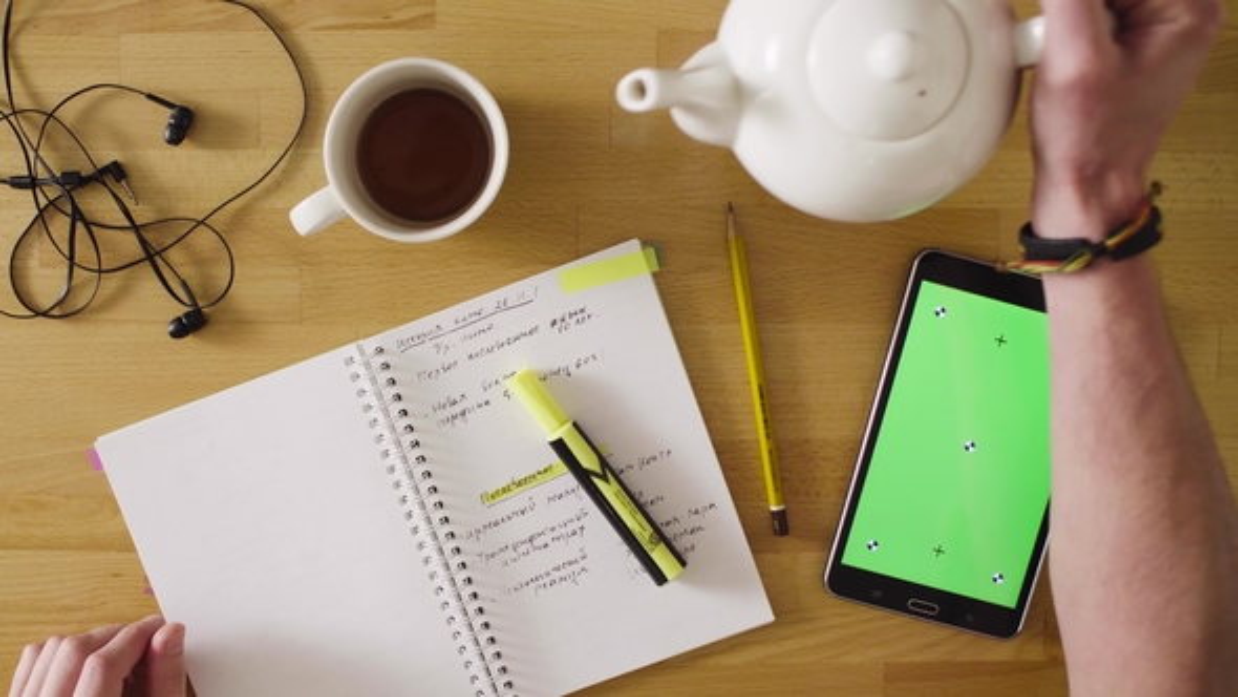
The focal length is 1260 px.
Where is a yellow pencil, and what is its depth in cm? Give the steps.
Pixel: (756, 372)
Opposite edges: (727, 204), (781, 532)
Apparent size = sqrt((781 - 727)^2 + (532 - 204)^2) = 332 px
Physical size: about 17.2 cm
Depth = focal length * physical size / apparent size = 1260 * 17.2 / 332 = 65.3 cm
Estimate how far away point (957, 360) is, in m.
0.657
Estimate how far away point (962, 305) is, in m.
0.653
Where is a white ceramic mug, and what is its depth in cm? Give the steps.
Pixel: (347, 145)
Opposite edges: (296, 229), (483, 87)
Apparent size = sqrt((483 - 296)^2 + (229 - 87)^2) = 235 px
Physical size: about 11.1 cm
Depth = focal length * physical size / apparent size = 1260 * 11.1 / 235 = 59.5 cm
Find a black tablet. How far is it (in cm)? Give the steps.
Pixel: (955, 456)
Opposite edges: (930, 620), (980, 263)
Apparent size = sqrt((980 - 930)^2 + (620 - 263)^2) = 360 px
Physical size: about 18.9 cm
Depth = focal length * physical size / apparent size = 1260 * 18.9 / 360 = 66.2 cm
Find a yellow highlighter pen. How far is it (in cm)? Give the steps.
Pixel: (599, 479)
Opposite edges: (517, 372), (674, 576)
Apparent size = sqrt((674 - 517)^2 + (576 - 372)^2) = 257 px
Physical size: about 13.3 cm
Depth = focal length * physical size / apparent size = 1260 * 13.3 / 257 = 65.2 cm
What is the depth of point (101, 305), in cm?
65.9
